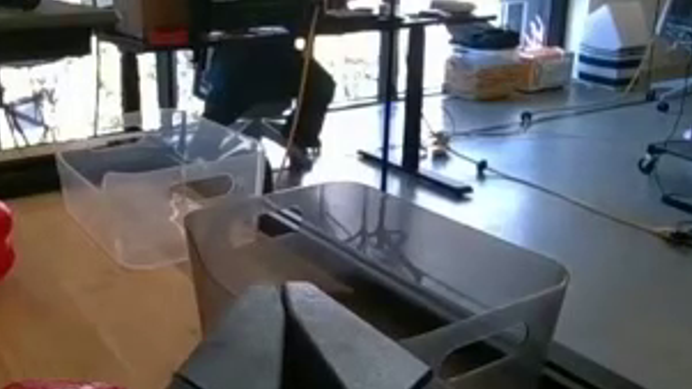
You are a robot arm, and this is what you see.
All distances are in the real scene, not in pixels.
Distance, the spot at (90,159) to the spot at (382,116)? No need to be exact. Best guess: 332 cm.
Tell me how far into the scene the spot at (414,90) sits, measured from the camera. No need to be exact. Close to 359 cm.
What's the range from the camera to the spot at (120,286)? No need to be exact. Maybe 54 cm.
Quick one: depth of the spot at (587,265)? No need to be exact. Around 276 cm.
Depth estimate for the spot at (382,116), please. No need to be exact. Roughly 400 cm.
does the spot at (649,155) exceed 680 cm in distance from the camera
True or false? false
